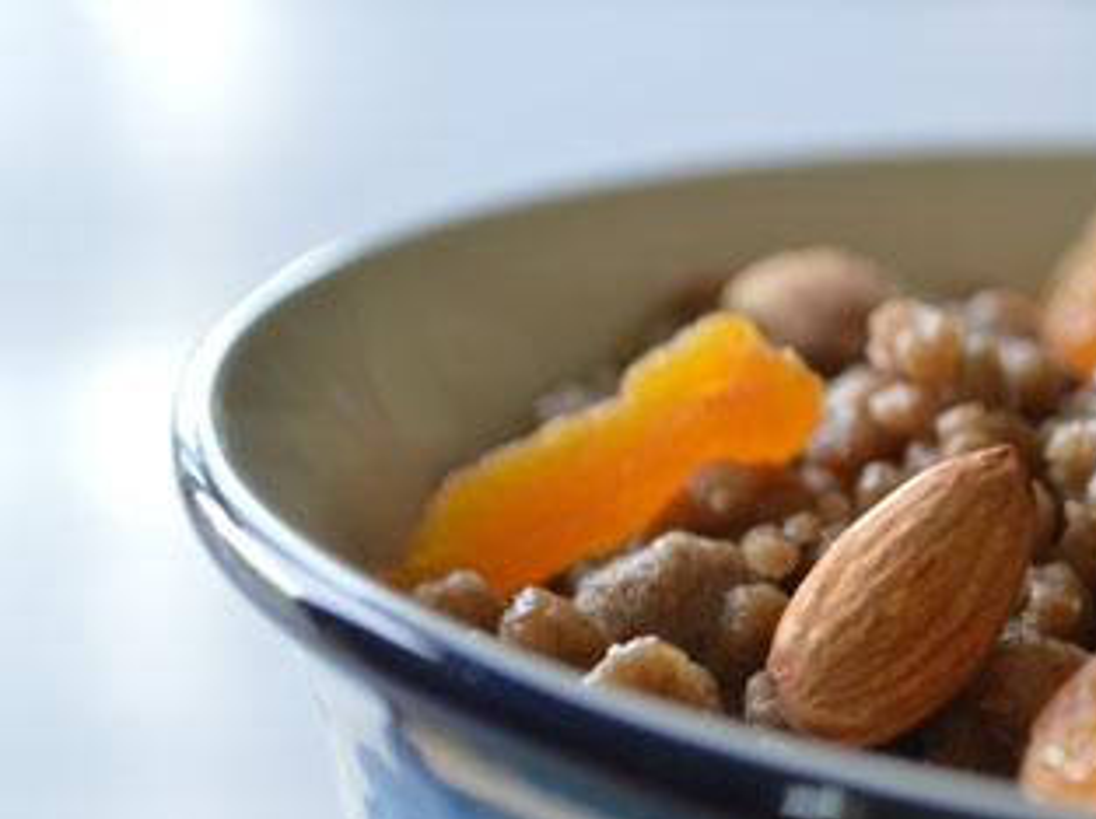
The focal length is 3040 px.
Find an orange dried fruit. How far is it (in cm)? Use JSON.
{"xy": [618, 456], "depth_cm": 21.3}
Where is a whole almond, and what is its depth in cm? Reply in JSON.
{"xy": [905, 603], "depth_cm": 18.4}
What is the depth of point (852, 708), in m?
0.181
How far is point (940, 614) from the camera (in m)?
0.184
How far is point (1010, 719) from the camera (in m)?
0.182
